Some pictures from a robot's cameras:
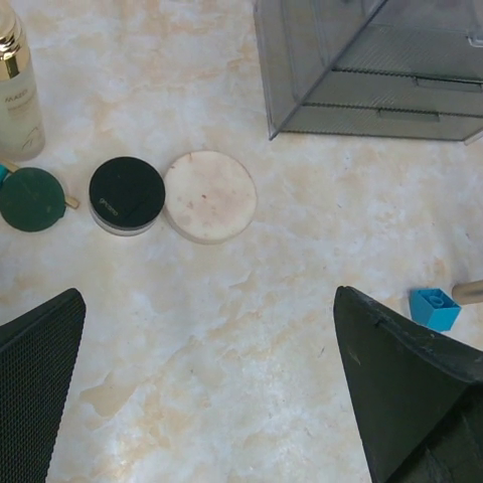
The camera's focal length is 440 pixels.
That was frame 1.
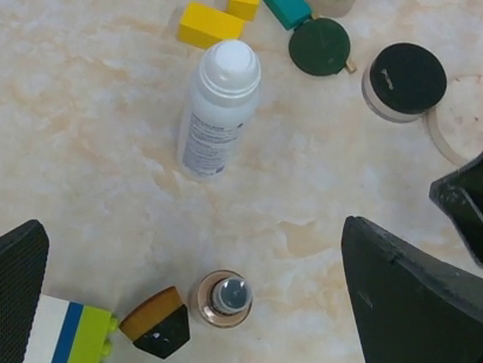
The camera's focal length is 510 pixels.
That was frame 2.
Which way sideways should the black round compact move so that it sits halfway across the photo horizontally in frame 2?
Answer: Left.
